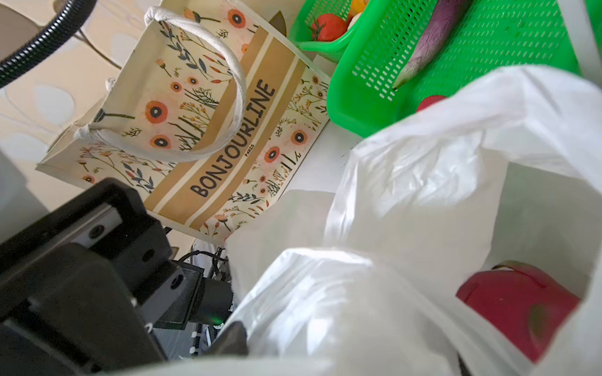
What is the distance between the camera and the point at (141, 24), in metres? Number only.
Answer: 0.631
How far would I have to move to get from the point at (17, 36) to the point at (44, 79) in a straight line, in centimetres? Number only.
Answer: 6.8
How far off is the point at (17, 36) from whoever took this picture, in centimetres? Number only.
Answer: 58.4
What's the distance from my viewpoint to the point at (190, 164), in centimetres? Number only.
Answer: 49.4
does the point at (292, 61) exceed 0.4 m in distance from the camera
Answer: yes
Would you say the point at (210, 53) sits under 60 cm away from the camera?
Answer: yes
